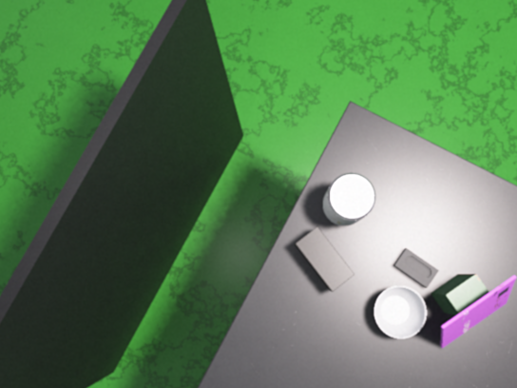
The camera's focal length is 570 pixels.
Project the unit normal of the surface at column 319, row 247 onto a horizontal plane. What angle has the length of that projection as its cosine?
90°
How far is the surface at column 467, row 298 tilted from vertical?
90°
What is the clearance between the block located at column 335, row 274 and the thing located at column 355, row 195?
1.1 inches
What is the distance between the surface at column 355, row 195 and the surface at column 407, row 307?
8.9 inches
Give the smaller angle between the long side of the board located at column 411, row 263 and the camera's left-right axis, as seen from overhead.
35°
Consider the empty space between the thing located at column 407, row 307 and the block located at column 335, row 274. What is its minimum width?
2.1 inches
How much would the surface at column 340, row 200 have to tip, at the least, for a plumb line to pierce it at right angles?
0°
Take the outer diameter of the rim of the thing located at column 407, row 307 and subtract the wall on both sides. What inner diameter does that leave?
3.1 inches
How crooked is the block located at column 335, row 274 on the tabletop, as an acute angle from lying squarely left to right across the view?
53°
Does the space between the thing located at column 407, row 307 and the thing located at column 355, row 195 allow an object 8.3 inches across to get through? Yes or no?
No
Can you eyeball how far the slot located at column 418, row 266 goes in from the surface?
0.2 inches
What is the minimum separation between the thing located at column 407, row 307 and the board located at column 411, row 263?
1.0 inches
